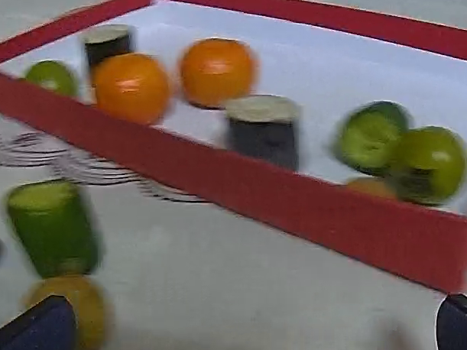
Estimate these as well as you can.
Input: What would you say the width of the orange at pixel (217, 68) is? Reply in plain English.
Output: 0.042 meters or so.
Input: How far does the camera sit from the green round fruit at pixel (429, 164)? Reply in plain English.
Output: 0.225 meters or so.
